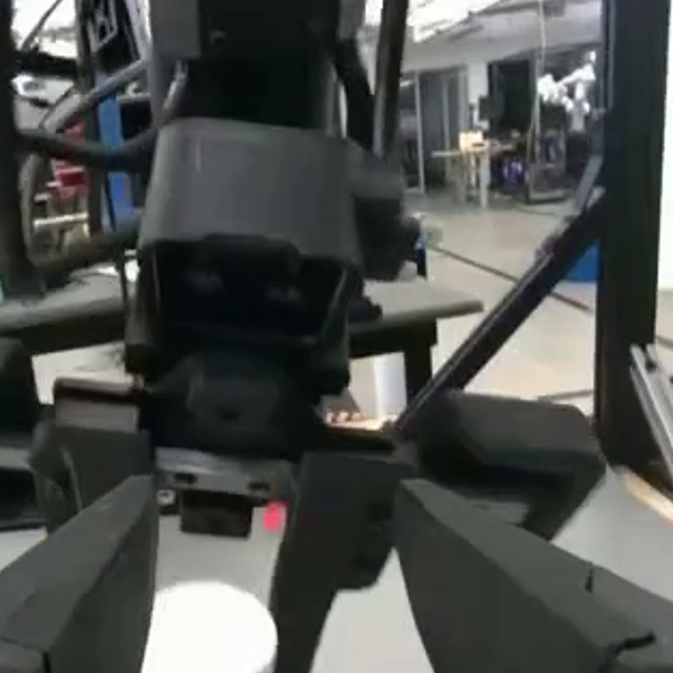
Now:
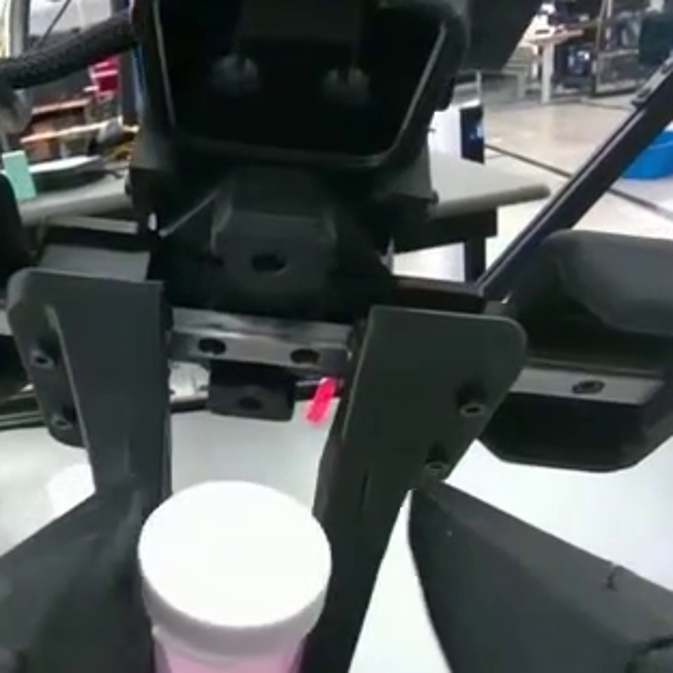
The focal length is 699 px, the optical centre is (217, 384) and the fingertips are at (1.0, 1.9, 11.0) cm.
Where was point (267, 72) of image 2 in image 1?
[228, 281]
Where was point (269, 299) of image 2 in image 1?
[230, 442]
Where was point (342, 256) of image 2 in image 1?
[286, 411]
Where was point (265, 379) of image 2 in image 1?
[228, 504]
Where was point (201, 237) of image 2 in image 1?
[179, 396]
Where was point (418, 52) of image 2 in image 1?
[331, 278]
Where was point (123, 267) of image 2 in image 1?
[119, 417]
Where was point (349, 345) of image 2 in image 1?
[292, 476]
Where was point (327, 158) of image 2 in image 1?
[274, 338]
